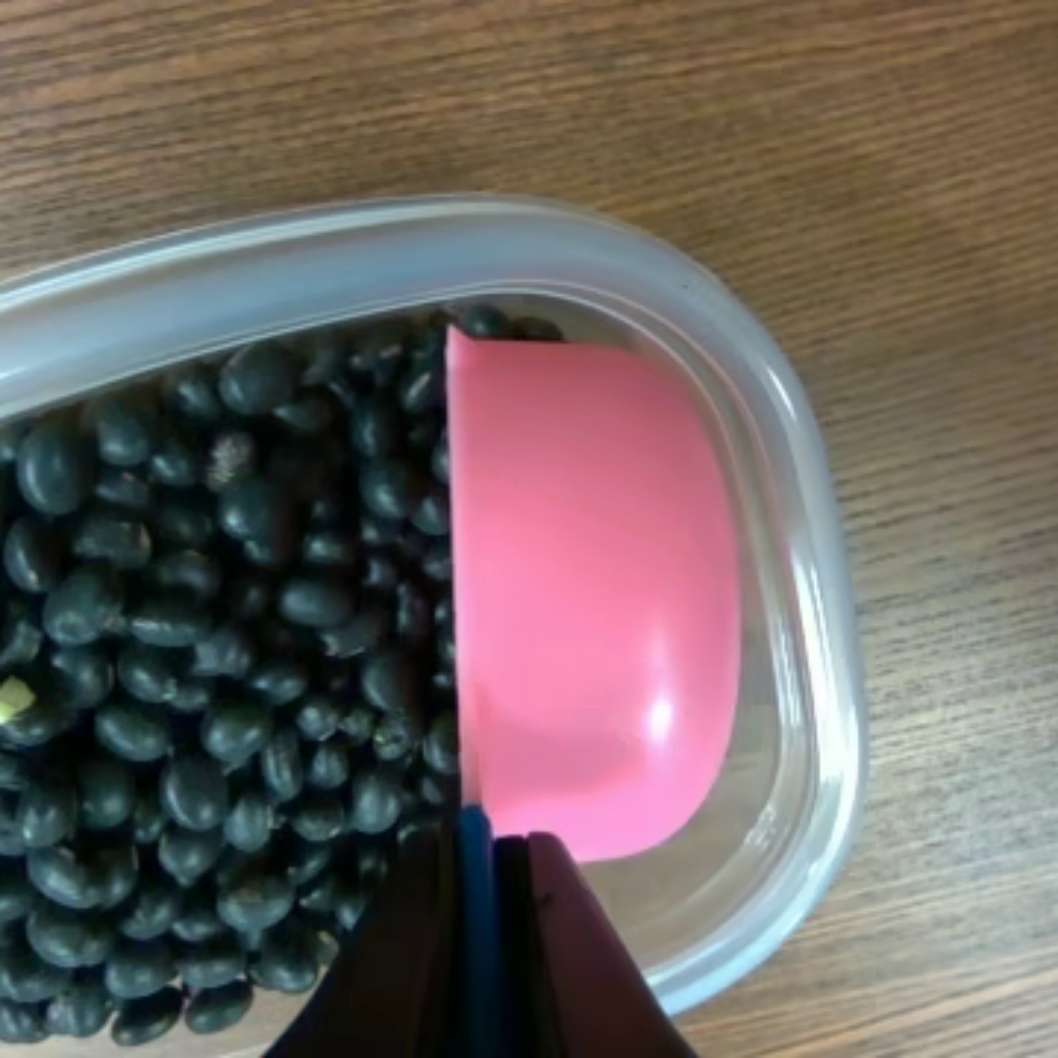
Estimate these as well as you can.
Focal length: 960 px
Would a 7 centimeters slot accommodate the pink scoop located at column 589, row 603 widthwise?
yes
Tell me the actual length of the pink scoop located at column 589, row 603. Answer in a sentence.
I'd put the pink scoop located at column 589, row 603 at 6.6 centimeters.
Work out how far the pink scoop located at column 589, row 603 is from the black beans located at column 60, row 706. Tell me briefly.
About 7.1 centimeters apart.
